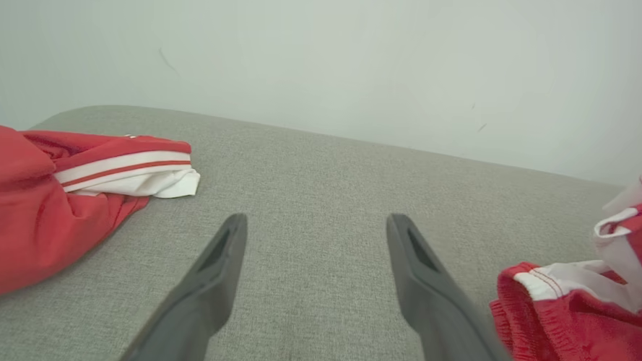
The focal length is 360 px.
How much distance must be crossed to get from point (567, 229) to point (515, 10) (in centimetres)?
35.7

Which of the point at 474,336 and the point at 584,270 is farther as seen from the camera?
the point at 584,270

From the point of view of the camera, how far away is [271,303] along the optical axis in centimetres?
22.2

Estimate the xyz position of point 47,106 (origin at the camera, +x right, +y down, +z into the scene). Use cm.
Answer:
(-48.8, -13.3, 60.5)

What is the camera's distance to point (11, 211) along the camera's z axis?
0.592ft

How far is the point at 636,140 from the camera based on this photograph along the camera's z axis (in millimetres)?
648

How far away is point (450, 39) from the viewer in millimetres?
556

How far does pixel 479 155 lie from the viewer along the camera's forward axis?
0.663 metres

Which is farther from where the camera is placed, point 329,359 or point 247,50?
point 247,50

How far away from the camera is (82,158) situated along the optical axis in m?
0.242

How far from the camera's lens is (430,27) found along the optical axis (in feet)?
1.793

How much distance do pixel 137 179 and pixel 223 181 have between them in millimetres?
78

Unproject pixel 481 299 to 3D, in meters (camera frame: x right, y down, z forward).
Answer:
(0.115, 0.086, 0.253)

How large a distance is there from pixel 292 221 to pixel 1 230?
7.20 inches

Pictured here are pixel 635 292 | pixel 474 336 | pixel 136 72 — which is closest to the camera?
pixel 474 336

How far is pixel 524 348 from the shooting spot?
0.203 meters

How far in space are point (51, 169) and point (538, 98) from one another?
68.2 cm

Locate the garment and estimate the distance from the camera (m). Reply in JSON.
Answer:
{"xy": [610, 357], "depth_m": 0.193}
